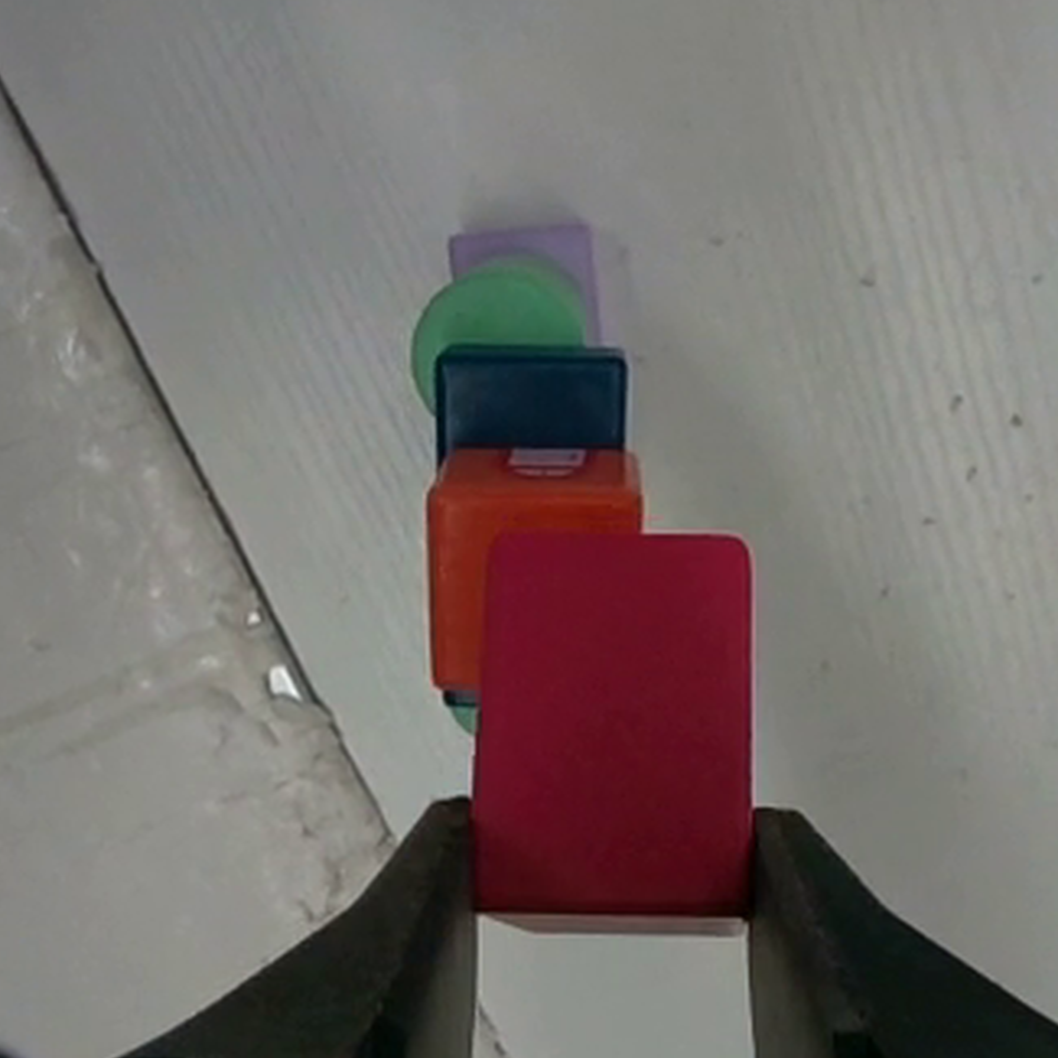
**Question:** Looking from the bottom of the picture upward, is the red wood block at (616, 639) seen later than the pale purple block at (558, 242)?
**Answer:** no

**Question:** Does a band rising from the image's bottom edge touch the red wood block at (616, 639) before it touches the pale purple block at (558, 242)?
**Answer:** yes

**Question:** Suppose you skip the red wood block at (616, 639) except when it is farther from the camera than the pale purple block at (558, 242). Do you skip the red wood block at (616, 639)?
**Answer:** yes

